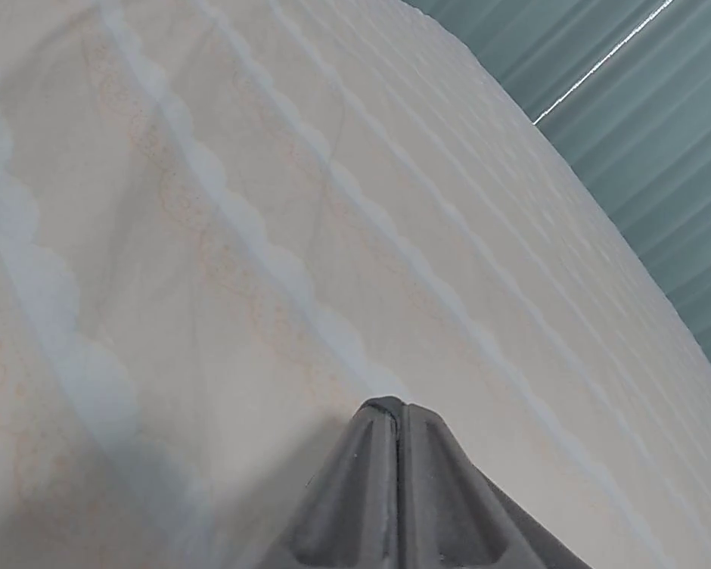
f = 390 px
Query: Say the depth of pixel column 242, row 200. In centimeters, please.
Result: It's about 15 centimeters away.
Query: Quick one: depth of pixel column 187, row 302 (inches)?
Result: The depth is 4 inches.
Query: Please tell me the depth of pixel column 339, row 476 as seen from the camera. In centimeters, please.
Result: Its depth is about 7 centimeters.
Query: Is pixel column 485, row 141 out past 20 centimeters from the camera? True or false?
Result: true
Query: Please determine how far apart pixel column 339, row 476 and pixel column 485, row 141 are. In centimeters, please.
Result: roughly 45 centimeters
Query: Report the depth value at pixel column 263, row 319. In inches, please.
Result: 5 inches or so.
